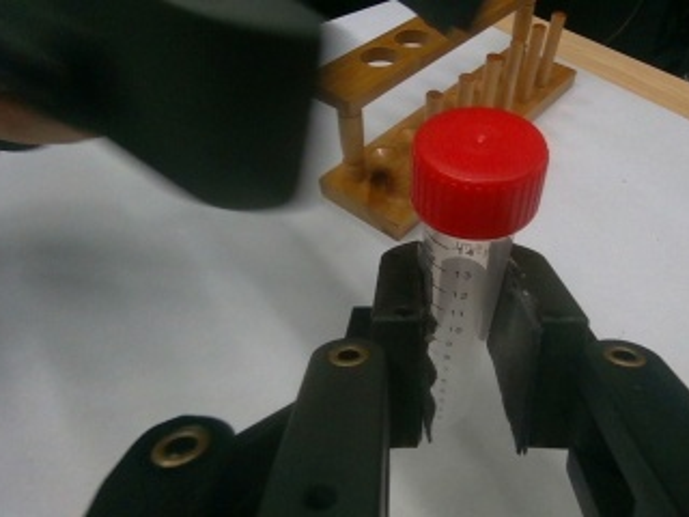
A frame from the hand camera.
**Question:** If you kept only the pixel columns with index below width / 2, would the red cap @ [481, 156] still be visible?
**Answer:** no

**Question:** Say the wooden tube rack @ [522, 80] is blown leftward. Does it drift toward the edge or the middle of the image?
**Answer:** the middle

